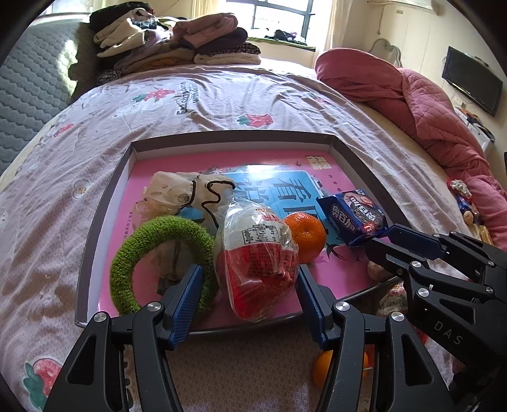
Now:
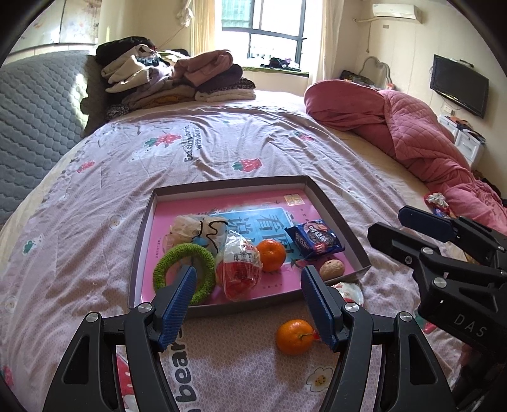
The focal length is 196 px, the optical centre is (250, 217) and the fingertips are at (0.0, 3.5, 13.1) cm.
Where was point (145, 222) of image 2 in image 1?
[114, 185]
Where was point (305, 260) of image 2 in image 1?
[347, 247]
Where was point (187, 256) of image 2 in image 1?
[171, 240]
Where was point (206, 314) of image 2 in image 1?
[199, 341]
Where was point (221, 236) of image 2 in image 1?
[225, 206]
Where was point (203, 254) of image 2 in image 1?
[195, 235]
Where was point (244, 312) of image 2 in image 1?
[261, 333]
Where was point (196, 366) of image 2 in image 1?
out of view
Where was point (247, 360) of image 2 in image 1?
[267, 406]
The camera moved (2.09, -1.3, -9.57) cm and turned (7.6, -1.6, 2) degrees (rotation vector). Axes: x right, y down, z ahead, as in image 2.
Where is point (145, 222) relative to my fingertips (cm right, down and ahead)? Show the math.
In image 1: (114, 185)
Lens distortion: too large to triangulate
Estimated depth ≈ 27.1 cm
Right of the camera ≈ -16.1 cm
Down from the camera ≈ 0.8 cm
From the fingertips = (right, down, depth) − fingertips = (-16.1, 0.8, 27.1) − (0.0, 3.5, 13.1) = (-16.1, -2.7, 14.0) cm
Between the fingers? no
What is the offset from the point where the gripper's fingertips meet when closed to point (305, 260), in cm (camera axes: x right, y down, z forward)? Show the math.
In image 1: (347, 247)
Lens distortion: too large to triangulate
Estimated depth ≈ 25.6 cm
Right of the camera ≈ 7.5 cm
Down from the camera ≈ 5.9 cm
From the fingertips = (right, down, depth) − fingertips = (7.5, 5.9, 25.6) − (0.0, 3.5, 13.1) = (7.5, 2.4, 12.5) cm
Between the fingers? no
